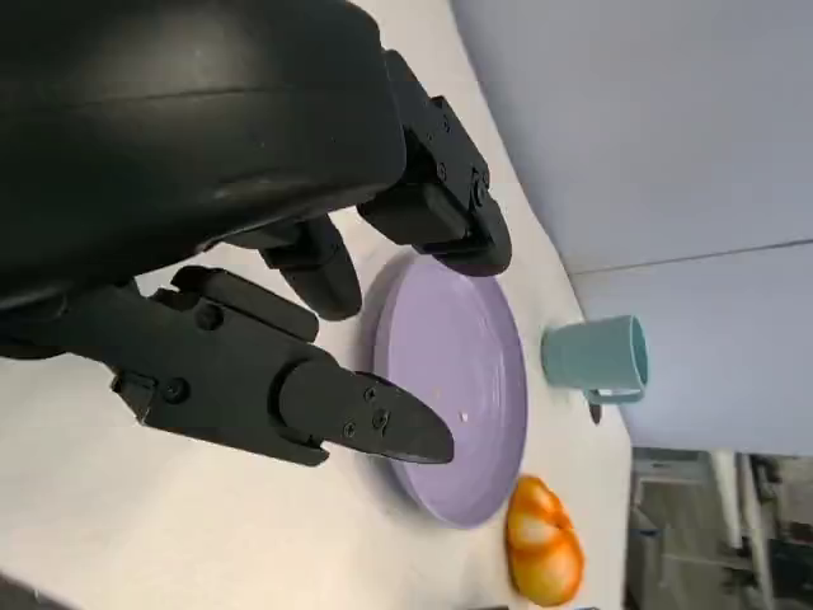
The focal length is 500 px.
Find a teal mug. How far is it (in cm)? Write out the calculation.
Position in the image: (597, 360)
Edges: (545, 372), (647, 356)
Apparent span = sqrt((647 - 545)^2 + (372 - 356)^2) = 103 px
Real span: about 11.1 cm
Distance from the camera = focal length * real span / apparent span = 500 * 11.1 / 103 = 53.9 cm
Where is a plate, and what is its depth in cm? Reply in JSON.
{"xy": [447, 383], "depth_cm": 37.8}
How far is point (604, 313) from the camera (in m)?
0.687
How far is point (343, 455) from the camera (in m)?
0.285
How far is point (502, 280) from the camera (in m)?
0.495
